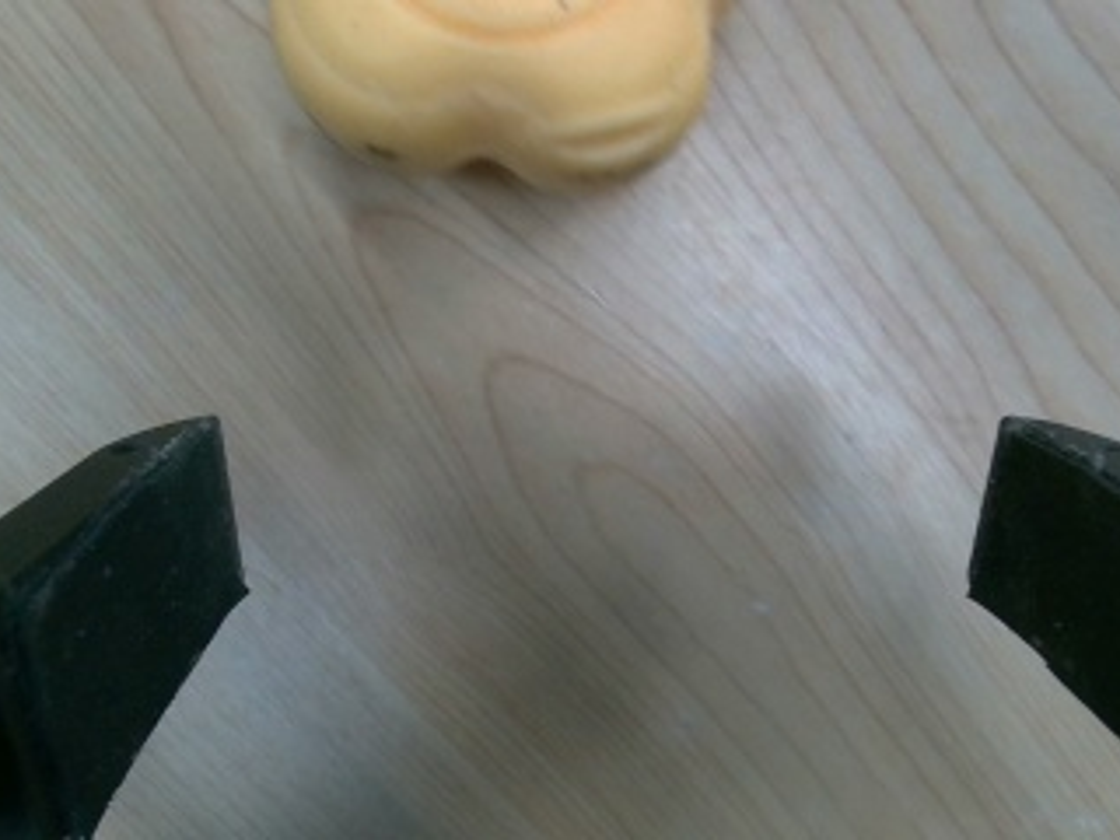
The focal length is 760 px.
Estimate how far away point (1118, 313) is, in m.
0.121
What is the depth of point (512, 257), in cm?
11.5
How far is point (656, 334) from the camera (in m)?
0.118
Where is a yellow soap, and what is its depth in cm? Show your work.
Pixel: (551, 89)
Opposite edges: (295, 94), (705, 94)
Size in the image = 705 - 295 = 410 px
True size ≈ 4.9 cm
Distance from the camera = focal length * true size / size in the image = 760 * 4.9 / 410 = 9.1 cm
